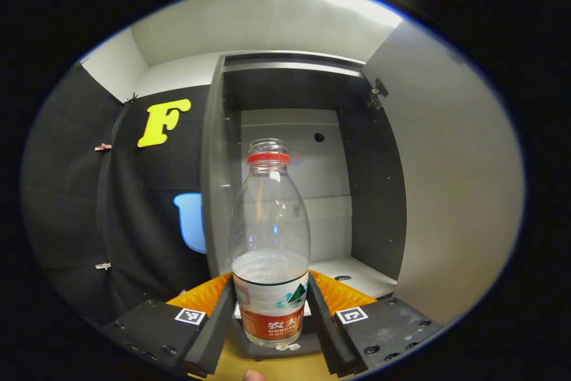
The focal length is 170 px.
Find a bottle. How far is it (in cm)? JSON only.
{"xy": [270, 248], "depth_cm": 9.7}
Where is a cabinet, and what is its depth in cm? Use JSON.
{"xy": [303, 174], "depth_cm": 53.5}
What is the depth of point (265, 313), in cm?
9.3
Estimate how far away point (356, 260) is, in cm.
46.0
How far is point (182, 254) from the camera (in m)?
0.630
